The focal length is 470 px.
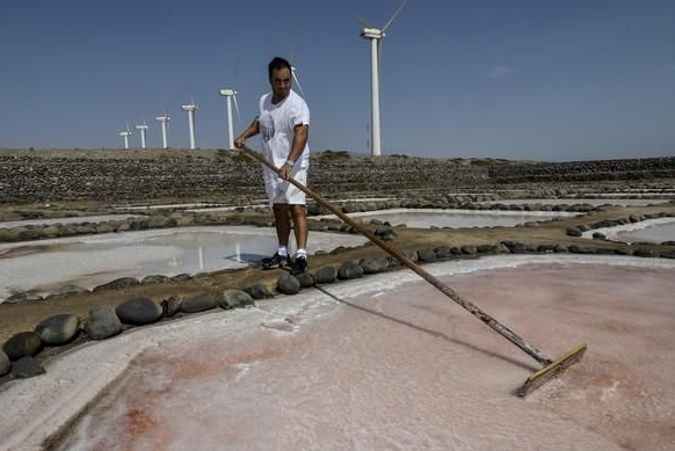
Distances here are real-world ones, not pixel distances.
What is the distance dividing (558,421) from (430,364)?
623 millimetres

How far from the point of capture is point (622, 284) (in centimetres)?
350

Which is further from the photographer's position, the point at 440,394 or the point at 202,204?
the point at 202,204

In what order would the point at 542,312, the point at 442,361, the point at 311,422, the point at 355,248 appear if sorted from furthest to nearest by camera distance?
the point at 355,248
the point at 542,312
the point at 442,361
the point at 311,422

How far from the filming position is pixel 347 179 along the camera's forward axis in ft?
93.2

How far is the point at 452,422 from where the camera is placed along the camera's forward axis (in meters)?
1.66

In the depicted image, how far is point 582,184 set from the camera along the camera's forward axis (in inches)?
1014

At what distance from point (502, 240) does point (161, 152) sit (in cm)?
2419

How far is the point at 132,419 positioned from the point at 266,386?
1.71ft

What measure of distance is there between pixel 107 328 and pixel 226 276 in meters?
1.48

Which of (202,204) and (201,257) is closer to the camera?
(201,257)

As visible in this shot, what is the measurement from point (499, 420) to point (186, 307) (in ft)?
6.88

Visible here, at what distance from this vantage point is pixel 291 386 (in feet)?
6.46

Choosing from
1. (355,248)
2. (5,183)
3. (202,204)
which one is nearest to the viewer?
(355,248)

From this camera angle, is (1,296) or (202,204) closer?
(1,296)

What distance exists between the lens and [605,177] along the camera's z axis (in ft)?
101

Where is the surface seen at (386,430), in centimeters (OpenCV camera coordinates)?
(17, 71, 161)

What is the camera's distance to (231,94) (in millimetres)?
52688

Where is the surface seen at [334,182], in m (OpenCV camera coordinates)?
(-0.17, -2.52, 27.51)

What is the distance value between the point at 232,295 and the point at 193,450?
1695 mm

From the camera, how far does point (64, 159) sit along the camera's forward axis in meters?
21.4

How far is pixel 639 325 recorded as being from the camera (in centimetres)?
257

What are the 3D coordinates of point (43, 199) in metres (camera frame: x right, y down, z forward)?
(-11.89, -1.03, 18.99)
